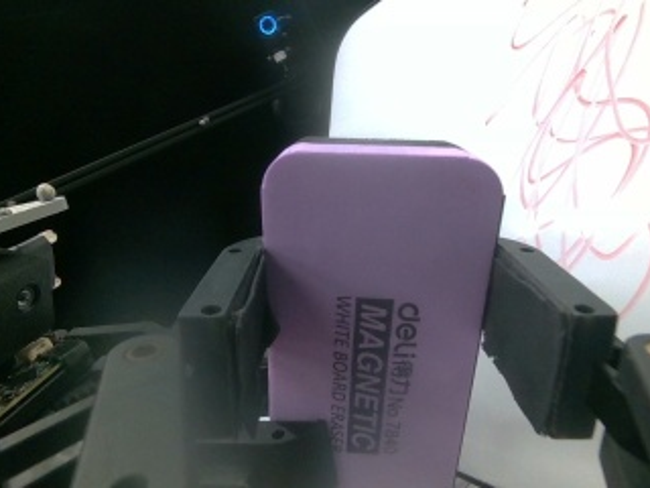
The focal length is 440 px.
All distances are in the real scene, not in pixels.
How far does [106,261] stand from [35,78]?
1.598 feet

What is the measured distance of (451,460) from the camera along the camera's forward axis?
0.300 feet

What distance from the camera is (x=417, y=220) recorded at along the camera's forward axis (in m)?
0.084

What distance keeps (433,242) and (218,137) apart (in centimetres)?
132.9

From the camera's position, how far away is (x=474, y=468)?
19.4 centimetres

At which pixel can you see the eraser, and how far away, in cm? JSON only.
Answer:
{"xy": [378, 265], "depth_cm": 8.5}

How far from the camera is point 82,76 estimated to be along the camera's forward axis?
3.704 feet

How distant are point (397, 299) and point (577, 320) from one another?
3.2 cm

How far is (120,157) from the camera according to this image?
3.860 feet

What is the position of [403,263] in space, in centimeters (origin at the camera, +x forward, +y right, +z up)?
(8.5, 1.5, -0.4)

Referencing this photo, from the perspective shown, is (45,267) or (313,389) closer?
(313,389)

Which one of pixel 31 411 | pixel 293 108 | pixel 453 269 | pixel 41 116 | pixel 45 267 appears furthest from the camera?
pixel 293 108

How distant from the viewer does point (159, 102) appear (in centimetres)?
121.8

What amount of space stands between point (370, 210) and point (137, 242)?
1.300 m

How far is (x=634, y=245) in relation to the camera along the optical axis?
0.155 metres

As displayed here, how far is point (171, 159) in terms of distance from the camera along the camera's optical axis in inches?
50.15

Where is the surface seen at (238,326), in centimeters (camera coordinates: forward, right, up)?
(6.5, -1.3, -1.2)

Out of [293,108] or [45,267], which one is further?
[293,108]
